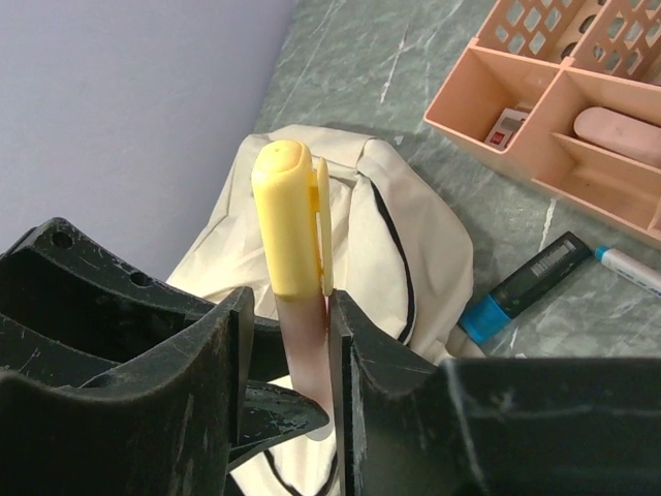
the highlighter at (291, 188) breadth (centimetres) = 1.8
